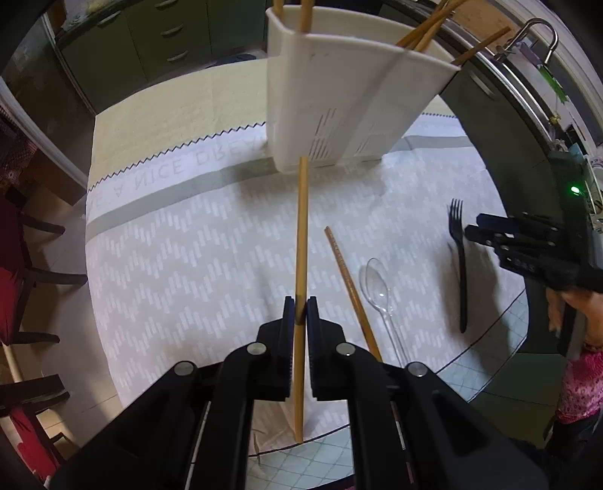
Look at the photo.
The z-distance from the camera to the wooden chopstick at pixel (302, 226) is 13.3 cm.
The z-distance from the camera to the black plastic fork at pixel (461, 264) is 24.0 cm.
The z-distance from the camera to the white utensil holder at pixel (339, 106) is 14.4 cm.
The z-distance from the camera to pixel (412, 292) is 22.4 cm.
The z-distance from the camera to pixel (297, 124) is 15.7 cm.
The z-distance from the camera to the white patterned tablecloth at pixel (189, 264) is 20.0 cm.
